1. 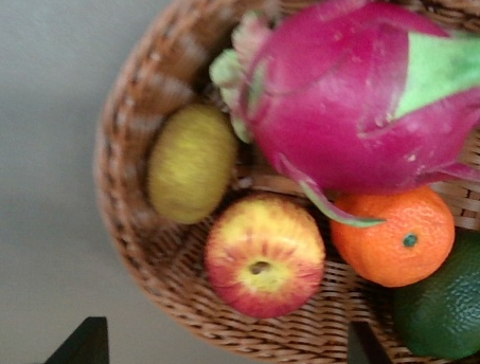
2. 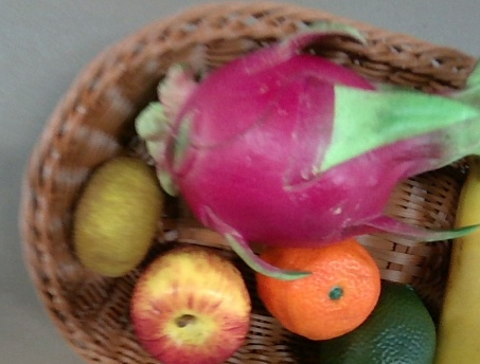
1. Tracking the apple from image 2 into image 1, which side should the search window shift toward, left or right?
Right.
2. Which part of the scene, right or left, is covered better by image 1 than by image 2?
Left.
